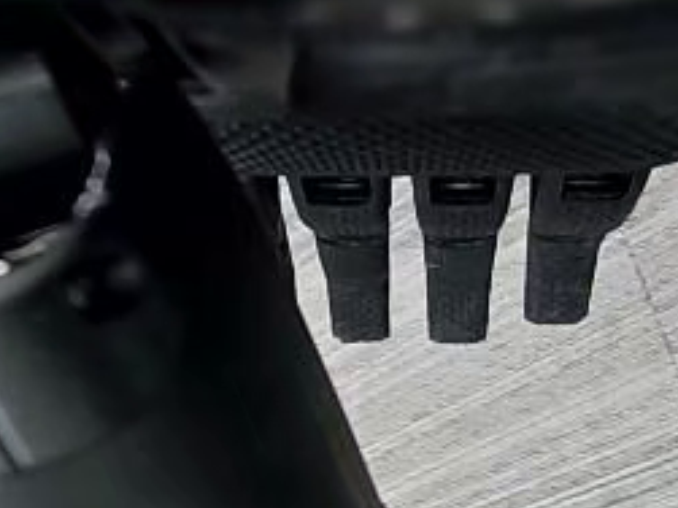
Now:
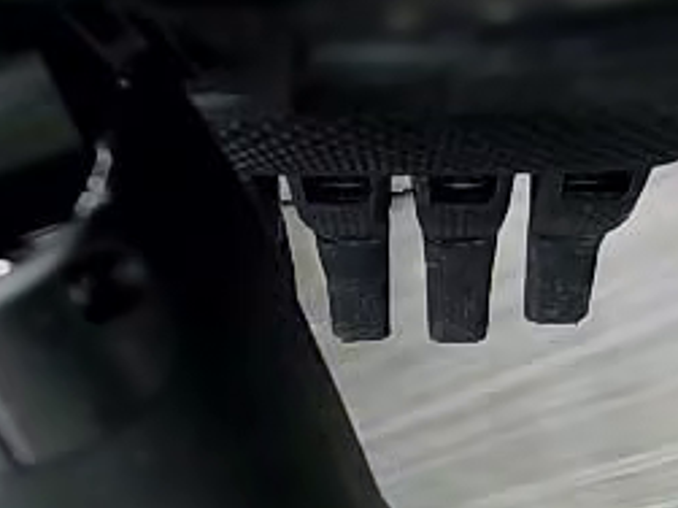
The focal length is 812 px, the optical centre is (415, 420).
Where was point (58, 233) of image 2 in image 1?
on the gripper
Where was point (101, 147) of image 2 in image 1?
on the gripper
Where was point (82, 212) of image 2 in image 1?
on the gripper
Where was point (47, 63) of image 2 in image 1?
on the gripper
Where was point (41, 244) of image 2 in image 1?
on the gripper
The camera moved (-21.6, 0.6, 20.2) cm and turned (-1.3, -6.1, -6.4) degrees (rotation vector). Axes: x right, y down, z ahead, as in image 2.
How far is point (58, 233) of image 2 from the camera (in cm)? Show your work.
Same point in image 1: it moves with the camera, so can't triangulate
Estimated depth ≈ 4.5 cm
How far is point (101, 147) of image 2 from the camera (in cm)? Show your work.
Same point in image 1: it moves with the camera, so can't triangulate
Estimated depth ≈ 5.0 cm
